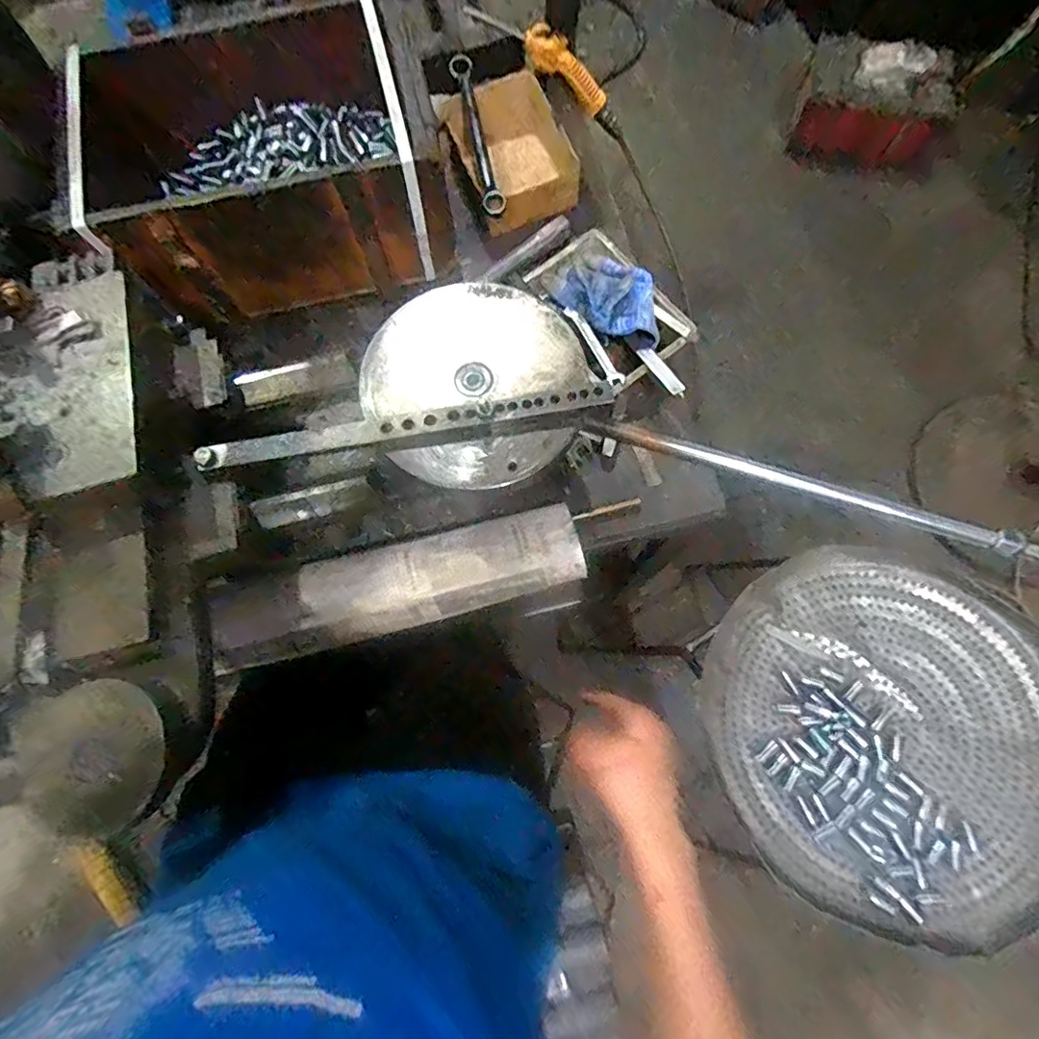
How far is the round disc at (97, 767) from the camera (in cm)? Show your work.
Endpoints: (88, 681), (88, 837)
Actual span ≈ 10.3 cm
Span in the image = 837 - 681 = 156 px
Focal length ≈ 540 px
Depth = focal length * actual span / span in the image = 540 * 10.3 / 156 = 35.7 cm
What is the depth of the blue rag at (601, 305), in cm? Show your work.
Endpoints: (547, 286), (658, 331)
Actual span ≈ 12.9 cm
Span in the image = sqrt((658 - 547)^2 + (331 - 286)^2) = 120 px
Depth = focal length * actual span / span in the image = 540 * 12.9 / 120 = 58.0 cm
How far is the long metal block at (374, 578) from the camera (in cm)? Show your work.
Endpoints: (211, 632), (581, 542)
Actual span ≈ 37.4 cm
Span in the image = sqrt((581 - 211)^2 + (632 - 542)^2) = 381 px
Depth = focal length * actual span / span in the image = 540 * 37.4 / 381 = 53.0 cm
